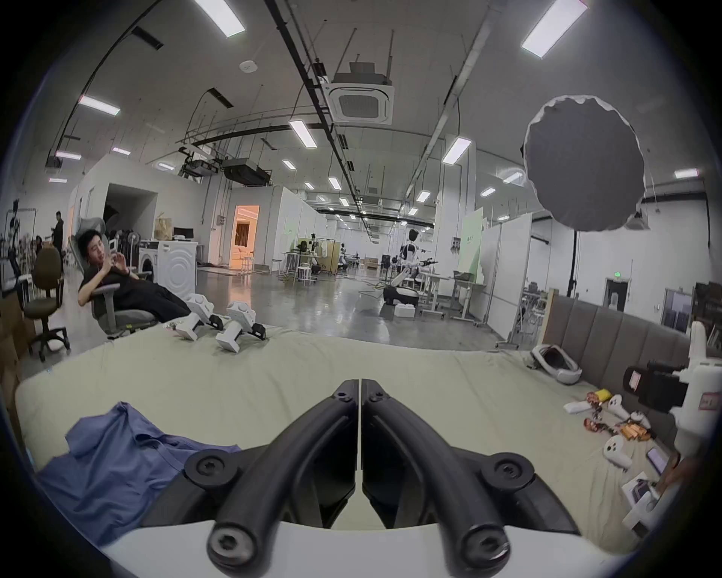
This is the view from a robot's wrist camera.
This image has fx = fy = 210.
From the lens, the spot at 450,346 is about 2.32 meters away.
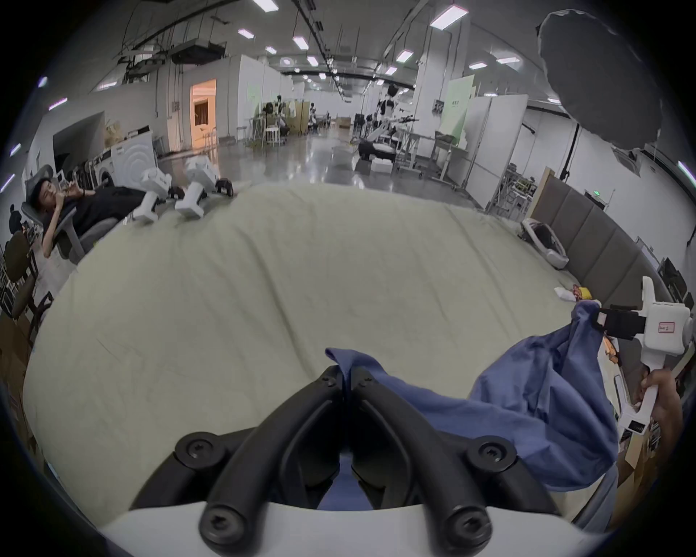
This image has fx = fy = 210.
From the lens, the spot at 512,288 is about 0.43 meters away.
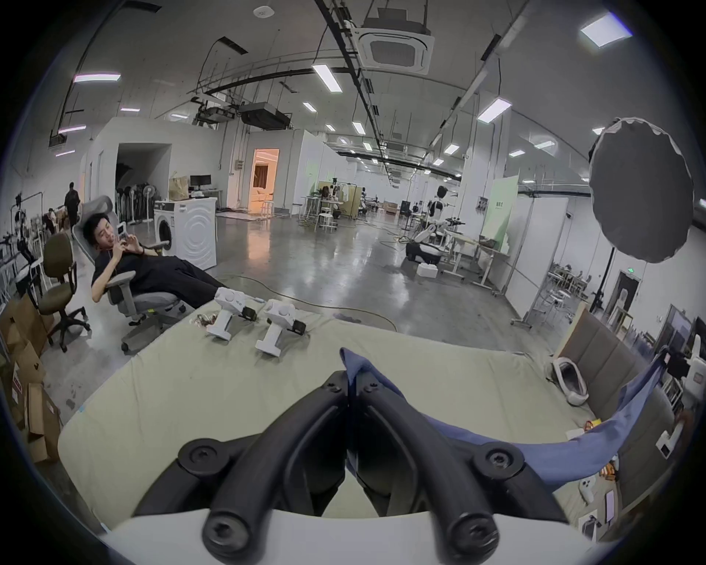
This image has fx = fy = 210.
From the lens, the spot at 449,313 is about 2.25 meters away.
